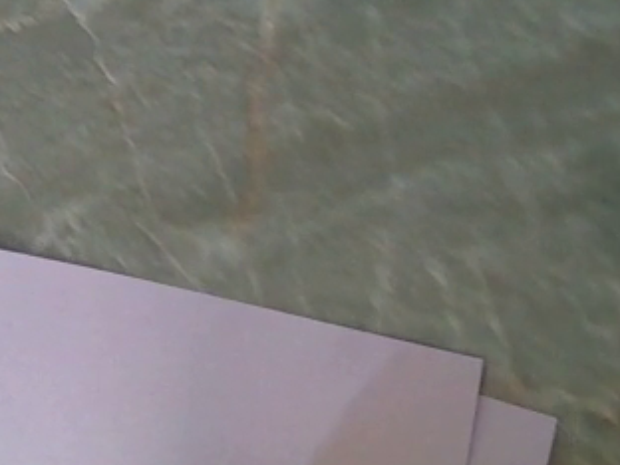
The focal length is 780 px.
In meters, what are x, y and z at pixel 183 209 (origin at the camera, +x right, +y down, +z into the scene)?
(-0.016, -0.003, 0.097)

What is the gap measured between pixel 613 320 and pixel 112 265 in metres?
0.060

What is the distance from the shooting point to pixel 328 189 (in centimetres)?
8.9

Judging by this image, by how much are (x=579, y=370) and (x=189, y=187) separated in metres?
0.048

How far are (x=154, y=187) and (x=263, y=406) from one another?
0.102 feet

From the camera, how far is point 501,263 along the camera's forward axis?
0.265 feet

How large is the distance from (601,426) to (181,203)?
0.172 ft

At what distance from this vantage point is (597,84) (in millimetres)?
77

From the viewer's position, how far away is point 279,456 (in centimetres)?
9.1

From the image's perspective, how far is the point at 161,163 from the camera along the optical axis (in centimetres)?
9.9

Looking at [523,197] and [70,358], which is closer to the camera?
[523,197]

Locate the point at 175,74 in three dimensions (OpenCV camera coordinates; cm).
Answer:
(-1.7, -2.0, 9.8)

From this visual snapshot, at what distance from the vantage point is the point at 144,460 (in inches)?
3.92

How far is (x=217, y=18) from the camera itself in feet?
0.311

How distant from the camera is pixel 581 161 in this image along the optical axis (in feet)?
0.255

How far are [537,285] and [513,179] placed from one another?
11 mm

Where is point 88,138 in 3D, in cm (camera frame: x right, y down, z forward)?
(-3.0, -1.3, 10.4)

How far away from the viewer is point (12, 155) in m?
0.110

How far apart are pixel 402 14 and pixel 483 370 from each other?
0.125 ft
